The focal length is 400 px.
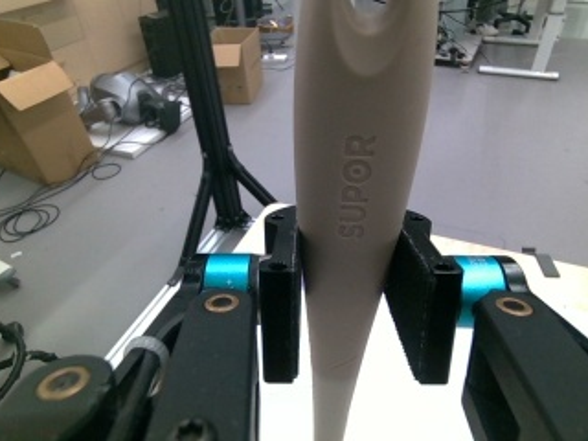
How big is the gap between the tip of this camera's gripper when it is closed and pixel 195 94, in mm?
1271

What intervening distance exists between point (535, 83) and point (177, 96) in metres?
2.338

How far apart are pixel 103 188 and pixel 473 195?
1694 mm

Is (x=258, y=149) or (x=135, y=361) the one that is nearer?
(x=135, y=361)

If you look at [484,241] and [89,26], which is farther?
[89,26]

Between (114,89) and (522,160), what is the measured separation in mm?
2152

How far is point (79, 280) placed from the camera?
1.465 meters

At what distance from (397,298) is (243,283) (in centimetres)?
3.6

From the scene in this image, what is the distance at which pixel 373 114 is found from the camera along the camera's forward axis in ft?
0.235

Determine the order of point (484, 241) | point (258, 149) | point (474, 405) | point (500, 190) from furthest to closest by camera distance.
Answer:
1. point (258, 149)
2. point (500, 190)
3. point (484, 241)
4. point (474, 405)

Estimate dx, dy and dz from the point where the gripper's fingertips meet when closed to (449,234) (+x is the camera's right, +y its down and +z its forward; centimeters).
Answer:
(59.8, 4.7, 143.6)

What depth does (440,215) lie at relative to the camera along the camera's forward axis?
163.2 centimetres

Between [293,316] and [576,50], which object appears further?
[576,50]

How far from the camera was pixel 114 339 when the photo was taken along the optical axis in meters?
1.258

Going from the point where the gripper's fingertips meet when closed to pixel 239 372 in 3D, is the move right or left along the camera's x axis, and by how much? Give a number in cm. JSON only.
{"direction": "left", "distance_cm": 2.0}

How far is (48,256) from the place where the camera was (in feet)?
5.153

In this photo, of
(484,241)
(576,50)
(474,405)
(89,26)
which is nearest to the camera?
(474,405)

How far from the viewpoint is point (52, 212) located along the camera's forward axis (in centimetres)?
178.2

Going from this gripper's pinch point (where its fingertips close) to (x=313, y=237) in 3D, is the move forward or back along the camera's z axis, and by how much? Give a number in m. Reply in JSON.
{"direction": "back", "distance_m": 0.024}

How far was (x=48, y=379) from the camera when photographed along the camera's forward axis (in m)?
0.056

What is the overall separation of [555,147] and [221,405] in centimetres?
237.3

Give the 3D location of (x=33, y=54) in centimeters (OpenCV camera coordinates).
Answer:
(-115.6, -74.0, 179.4)

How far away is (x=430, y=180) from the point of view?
1.815m

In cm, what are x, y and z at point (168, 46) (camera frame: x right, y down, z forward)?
(-87.0, -120.4, 277.9)

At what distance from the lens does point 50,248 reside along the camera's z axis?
1.601m

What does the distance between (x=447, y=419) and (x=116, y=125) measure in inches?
91.33

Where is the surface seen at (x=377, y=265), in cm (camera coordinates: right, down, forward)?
(1.9, 1.0, 9.2)
